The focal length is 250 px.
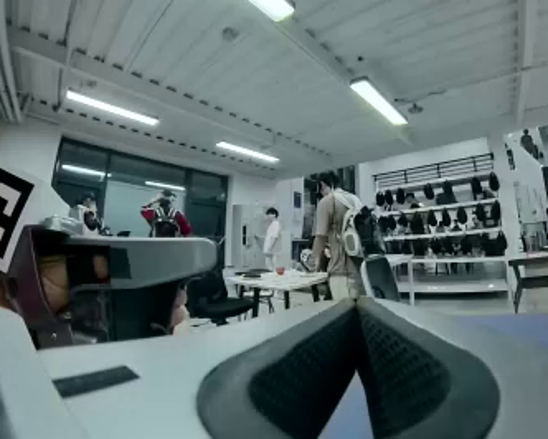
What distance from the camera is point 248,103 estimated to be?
342.8 centimetres

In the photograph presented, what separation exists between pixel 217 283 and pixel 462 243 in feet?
10.83

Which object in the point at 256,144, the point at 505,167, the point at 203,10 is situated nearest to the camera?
the point at 203,10

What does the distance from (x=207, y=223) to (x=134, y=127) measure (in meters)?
2.47

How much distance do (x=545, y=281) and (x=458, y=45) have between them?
2.85m

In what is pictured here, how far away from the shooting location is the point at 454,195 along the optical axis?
3.02 meters

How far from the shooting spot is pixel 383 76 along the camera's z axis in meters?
2.44

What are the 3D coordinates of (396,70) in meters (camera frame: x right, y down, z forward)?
(1.332, -1.726, 2.283)

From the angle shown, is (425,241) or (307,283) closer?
(307,283)

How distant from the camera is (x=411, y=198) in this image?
353.7 centimetres

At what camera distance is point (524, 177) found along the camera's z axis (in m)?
3.60

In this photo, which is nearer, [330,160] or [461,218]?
[461,218]

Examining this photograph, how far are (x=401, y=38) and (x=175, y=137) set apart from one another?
14.330 feet

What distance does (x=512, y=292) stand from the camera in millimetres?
2286

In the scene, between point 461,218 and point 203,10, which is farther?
point 461,218

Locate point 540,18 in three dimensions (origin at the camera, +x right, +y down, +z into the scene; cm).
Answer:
(229.4, -181.5, 91.8)

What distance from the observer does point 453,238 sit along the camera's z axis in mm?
3027

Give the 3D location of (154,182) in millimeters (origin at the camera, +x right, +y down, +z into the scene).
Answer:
(-2528, -703, 5308)

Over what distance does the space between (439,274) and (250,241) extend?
3976 millimetres

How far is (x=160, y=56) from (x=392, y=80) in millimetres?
2757

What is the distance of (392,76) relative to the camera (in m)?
2.42

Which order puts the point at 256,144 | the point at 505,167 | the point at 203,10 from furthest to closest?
the point at 256,144 > the point at 505,167 > the point at 203,10

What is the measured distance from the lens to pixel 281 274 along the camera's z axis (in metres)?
2.36
